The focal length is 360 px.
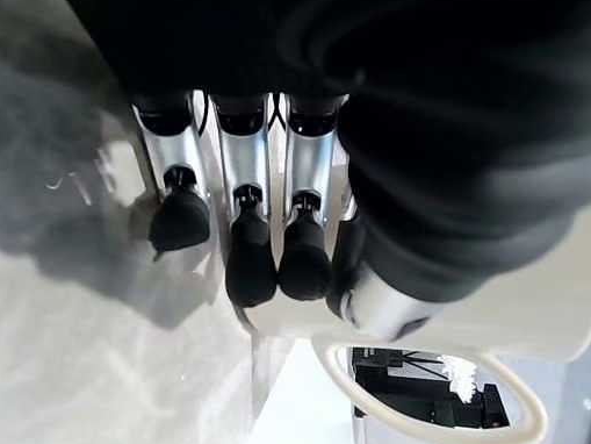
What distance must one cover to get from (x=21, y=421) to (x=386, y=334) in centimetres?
10.0

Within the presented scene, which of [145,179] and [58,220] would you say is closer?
[58,220]

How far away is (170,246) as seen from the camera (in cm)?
11.3

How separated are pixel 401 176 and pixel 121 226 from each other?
8.8cm

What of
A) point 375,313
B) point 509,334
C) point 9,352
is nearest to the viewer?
point 9,352

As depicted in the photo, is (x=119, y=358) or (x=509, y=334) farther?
(x=509, y=334)

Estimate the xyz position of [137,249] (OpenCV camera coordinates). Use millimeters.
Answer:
(-53, 9, 120)

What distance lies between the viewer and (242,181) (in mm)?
126

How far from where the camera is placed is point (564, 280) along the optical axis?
0.128 meters

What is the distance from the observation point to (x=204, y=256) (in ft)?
0.520

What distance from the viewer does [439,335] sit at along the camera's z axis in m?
0.160

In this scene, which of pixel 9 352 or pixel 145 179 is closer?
pixel 9 352

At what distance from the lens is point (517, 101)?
0.051 meters

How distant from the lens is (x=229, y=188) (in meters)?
0.129

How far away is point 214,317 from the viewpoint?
0.166 m

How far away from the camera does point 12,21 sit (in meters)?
0.084

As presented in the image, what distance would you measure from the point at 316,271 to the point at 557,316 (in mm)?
92

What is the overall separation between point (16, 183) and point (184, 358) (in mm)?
91

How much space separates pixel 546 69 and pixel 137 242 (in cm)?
11.3

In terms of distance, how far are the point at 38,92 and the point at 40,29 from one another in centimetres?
1.5

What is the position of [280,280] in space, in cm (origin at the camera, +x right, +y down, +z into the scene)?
(-0.5, 2.0, 12.1)

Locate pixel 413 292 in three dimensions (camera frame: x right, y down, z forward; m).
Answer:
(0.029, 0.018, 0.089)

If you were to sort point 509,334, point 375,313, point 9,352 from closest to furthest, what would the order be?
point 9,352 → point 375,313 → point 509,334
